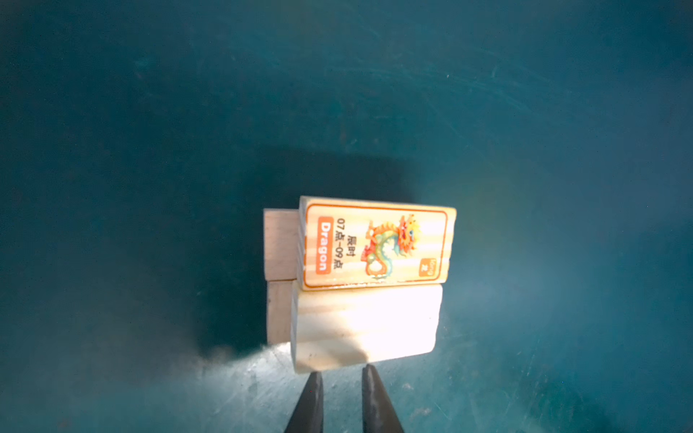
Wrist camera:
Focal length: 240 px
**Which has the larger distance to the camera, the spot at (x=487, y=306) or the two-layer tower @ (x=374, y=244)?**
The spot at (x=487, y=306)

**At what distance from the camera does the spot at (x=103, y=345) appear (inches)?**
3.6 inches

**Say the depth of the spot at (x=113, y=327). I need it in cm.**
9.0 centimetres

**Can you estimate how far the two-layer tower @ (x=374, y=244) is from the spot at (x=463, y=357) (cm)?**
11.7 centimetres

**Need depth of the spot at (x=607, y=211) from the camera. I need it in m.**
0.173 metres

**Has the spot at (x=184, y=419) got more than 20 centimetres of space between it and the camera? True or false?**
False

